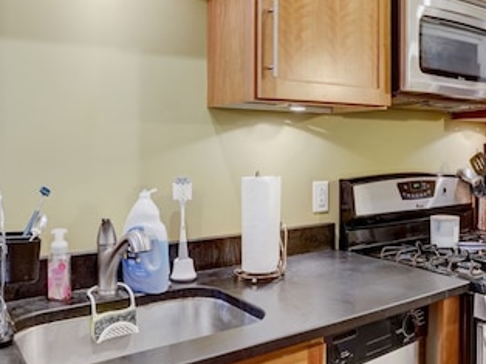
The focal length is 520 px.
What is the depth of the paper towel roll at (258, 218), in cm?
158.3
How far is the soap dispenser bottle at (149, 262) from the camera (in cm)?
143.9
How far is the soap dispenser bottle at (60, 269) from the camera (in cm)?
135.2
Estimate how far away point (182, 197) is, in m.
1.57
